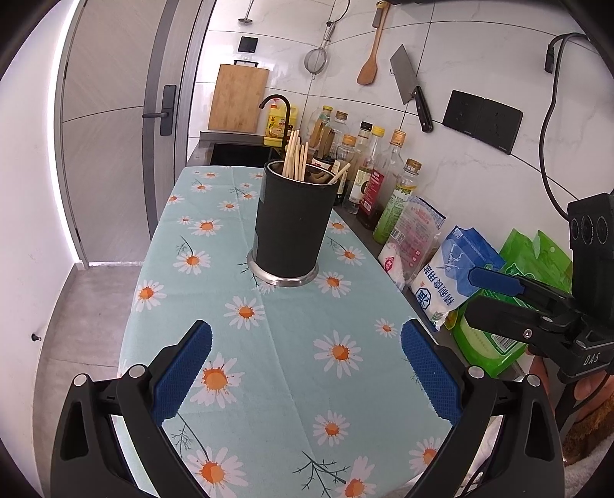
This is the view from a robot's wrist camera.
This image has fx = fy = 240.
- Checking: how far is pixel (350, 324) from my camera right now? Roughly is fine. Answer in a sentence.
- The distance between the lens and pixel (350, 324) is 327 millimetres.
- Tell me the distance from the viewpoint to pixel (325, 93). Roughly is fine. Answer in a sentence.
- The depth of pixel (325, 93) is 876 millimetres.
- Is pixel (281, 348) or is pixel (457, 384) the farther one from the camera? Answer in a sentence.
- Of pixel (281, 348) and pixel (457, 384), the one sitting further away is pixel (281, 348).
- Camera-to-pixel (429, 175) range? Roughly is fine. Answer in a sentence.
- Along the camera's viewing axis, pixel (429, 175) is 455 millimetres out.
- distance camera pixel (175, 262)
Roughly is fine. Answer in a sentence.
- The camera is separated from pixel (175, 262) by 340 millimetres.
- Measure how far pixel (350, 324) and pixel (205, 445) are from each other. Roughly is fine. Answer in a sentence.
- The estimated distance from pixel (205, 445) to pixel (350, 324) is 247 millimetres.
